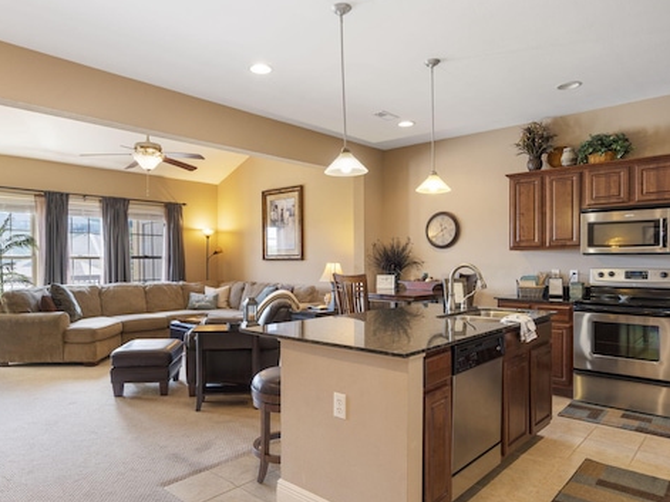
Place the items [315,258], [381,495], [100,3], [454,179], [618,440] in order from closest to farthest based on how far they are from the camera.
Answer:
1. [381,495]
2. [100,3]
3. [618,440]
4. [454,179]
5. [315,258]

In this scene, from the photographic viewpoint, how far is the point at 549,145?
5111 millimetres

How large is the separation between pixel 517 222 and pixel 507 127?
3.73 feet

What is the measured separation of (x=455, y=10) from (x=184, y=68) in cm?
204

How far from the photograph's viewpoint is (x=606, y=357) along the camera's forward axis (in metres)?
4.31

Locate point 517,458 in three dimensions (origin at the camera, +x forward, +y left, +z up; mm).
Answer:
(3201, -1215, -1394)

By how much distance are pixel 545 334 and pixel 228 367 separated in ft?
9.09

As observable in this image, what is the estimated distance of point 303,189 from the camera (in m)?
7.42

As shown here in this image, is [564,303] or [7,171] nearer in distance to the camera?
[564,303]

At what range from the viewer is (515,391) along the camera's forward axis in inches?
119

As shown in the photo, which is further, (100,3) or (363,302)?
(363,302)

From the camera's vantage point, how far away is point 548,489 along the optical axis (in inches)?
109

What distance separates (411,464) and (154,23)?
9.58 ft

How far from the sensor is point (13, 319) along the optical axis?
551 centimetres

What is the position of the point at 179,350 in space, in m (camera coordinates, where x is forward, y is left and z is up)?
(4.79, 1.61, -1.03)

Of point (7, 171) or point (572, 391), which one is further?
point (7, 171)

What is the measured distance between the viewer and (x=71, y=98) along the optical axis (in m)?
3.47

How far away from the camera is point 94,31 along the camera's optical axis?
303 cm

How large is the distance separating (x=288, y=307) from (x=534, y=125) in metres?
3.21

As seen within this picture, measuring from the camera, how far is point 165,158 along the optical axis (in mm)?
6036

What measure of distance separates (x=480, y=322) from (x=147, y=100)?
3166 mm

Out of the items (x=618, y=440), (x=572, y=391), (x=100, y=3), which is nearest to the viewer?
(x=100, y=3)

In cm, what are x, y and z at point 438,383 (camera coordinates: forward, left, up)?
(228, -49, -64)
